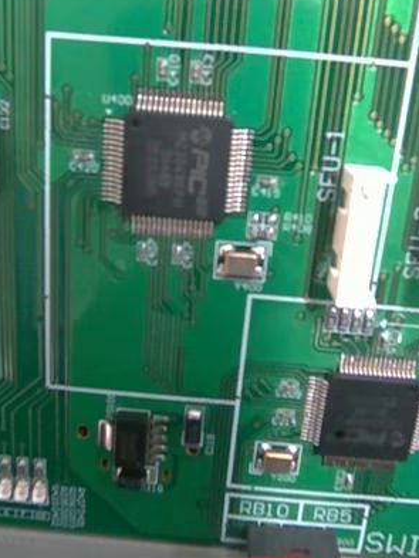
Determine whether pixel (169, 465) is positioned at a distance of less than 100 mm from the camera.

yes

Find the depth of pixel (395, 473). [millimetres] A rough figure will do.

64 mm

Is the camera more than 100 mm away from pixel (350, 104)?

no

